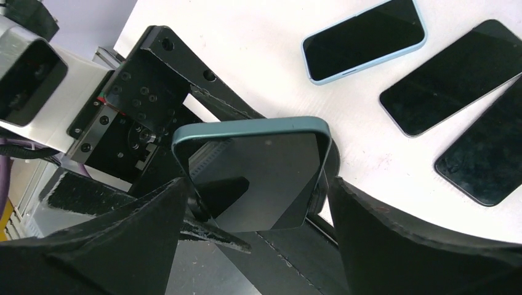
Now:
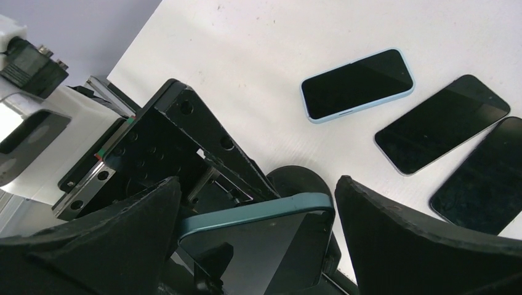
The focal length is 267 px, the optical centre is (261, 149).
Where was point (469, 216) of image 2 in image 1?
[476, 178]
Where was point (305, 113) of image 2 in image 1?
[306, 74]
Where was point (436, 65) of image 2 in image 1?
[454, 10]
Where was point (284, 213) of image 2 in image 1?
moved
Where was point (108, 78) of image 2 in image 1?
[115, 48]
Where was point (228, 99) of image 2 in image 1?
[230, 63]
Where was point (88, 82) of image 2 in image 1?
[97, 53]
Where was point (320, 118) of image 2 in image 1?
[322, 79]
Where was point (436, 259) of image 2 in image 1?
on the gripper
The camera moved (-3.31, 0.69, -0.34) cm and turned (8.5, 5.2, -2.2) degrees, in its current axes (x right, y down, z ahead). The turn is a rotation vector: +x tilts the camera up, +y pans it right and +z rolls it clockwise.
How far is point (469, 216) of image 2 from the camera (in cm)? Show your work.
Match in image 1: (476, 178)
Lens distortion: small
Corrected for the turn = (476, 178) rotated by (-8.5, -5.2, 2.2) degrees = (442, 223)
Parallax in x = 442 - 469 = -27 px
Pixels from centre = 442 - 261 = 181 px
Depth = (focal length * move right - pixels from centre * move ahead) / parallax = (267 * (-3.31) - 181 * (-0.34)) / (-27) = (-883.77 - (-61.54)) / (-27) = -822.23 / (-27) = 30.5 cm
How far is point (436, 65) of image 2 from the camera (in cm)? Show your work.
Match in image 1: (454, 10)
Lens distortion: small
Corrected for the turn = (454, 10) rotated by (-8.5, -5.2, 2.2) degrees = (413, 69)
Parallax in x = 413 - 436 = -23 px
Pixels from centre = 413 - 261 = 152 px
Depth = (focal length * move right - pixels from centre * move ahead) / parallax = (267 * (-3.31) - 152 * (-0.34)) / (-23) = (-883.77 - (-51.68)) / (-23) = -832.09 / (-23) = 36.2 cm
